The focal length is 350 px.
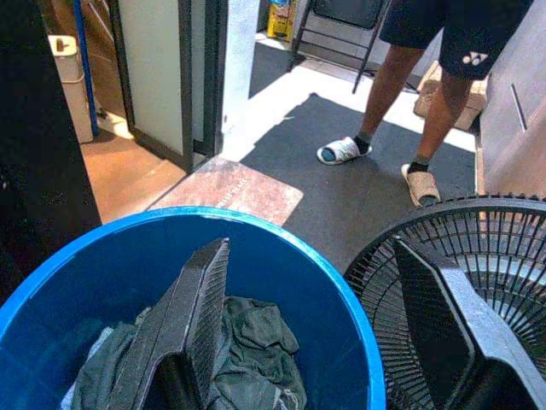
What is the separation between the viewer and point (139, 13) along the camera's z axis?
38.62 inches

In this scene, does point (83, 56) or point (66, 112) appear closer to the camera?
point (66, 112)

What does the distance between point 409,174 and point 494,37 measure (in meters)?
0.522

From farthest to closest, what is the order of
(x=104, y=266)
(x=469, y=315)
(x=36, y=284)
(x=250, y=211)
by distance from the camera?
(x=250, y=211) → (x=104, y=266) → (x=36, y=284) → (x=469, y=315)

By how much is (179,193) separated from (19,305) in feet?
2.840

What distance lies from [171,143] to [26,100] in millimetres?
847

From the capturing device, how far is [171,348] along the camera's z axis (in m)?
0.068

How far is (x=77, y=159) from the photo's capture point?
1.471 feet

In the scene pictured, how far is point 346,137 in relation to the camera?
141.7 cm

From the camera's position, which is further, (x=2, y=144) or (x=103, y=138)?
(x=103, y=138)

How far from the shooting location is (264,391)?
380mm

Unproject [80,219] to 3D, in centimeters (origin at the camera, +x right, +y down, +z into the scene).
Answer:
(-27.9, 2.3, 49.7)

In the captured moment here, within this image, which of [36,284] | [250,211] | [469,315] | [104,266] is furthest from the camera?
[250,211]

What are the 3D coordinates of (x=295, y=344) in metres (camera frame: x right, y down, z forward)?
(0.026, 0.172, 0.425)

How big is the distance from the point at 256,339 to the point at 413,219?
223 mm

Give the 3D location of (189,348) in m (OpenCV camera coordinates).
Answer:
(-0.017, 0.029, 0.070)

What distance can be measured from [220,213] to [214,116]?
2.823ft

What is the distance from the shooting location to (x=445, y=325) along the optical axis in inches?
3.03

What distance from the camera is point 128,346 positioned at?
0.363 metres

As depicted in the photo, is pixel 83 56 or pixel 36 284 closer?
pixel 36 284

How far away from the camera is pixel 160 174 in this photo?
46.61 inches

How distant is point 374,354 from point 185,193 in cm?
92.4

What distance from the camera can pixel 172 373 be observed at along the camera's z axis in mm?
68
